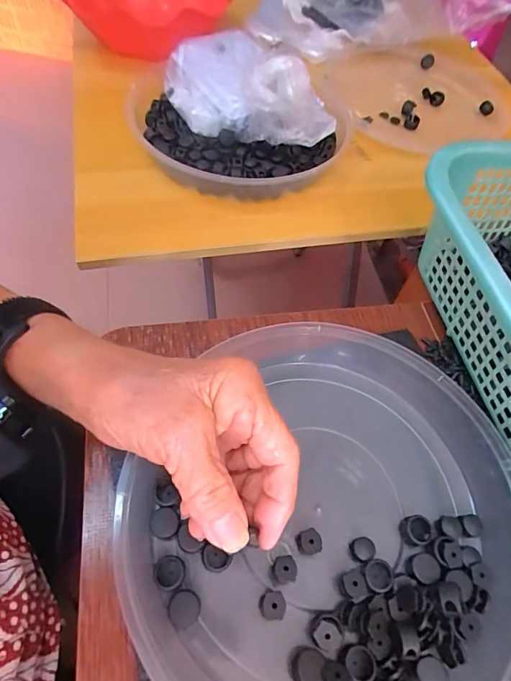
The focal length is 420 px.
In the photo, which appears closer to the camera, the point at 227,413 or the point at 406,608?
the point at 227,413

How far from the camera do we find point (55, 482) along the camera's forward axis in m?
0.473

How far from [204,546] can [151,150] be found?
352 mm

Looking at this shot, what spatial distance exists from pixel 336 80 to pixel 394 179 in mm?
221

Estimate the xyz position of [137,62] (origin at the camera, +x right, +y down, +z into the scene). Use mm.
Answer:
(-150, -351, 525)

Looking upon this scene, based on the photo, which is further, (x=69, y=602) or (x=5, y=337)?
(x=69, y=602)

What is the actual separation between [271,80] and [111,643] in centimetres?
45.1

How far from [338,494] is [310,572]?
50 mm

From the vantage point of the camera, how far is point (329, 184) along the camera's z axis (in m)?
0.446

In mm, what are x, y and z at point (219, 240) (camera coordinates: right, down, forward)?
(-34, -92, 384)

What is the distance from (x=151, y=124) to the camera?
448 millimetres

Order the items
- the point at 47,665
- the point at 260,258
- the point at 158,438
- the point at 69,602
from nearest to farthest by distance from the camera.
the point at 158,438
the point at 47,665
the point at 69,602
the point at 260,258

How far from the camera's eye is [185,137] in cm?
44.5

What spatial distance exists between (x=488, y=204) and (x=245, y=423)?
328 millimetres

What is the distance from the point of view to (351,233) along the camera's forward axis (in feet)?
1.362

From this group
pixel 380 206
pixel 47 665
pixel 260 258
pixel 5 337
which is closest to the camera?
pixel 5 337

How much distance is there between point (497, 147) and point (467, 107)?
0.906ft

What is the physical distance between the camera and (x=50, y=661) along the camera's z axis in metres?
0.303

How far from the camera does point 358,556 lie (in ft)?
0.815

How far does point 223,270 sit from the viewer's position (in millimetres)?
1126

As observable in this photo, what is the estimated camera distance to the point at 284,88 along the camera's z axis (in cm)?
37.8

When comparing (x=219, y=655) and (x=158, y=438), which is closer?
(x=158, y=438)

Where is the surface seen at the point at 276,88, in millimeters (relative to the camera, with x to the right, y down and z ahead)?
(20, -234, 387)
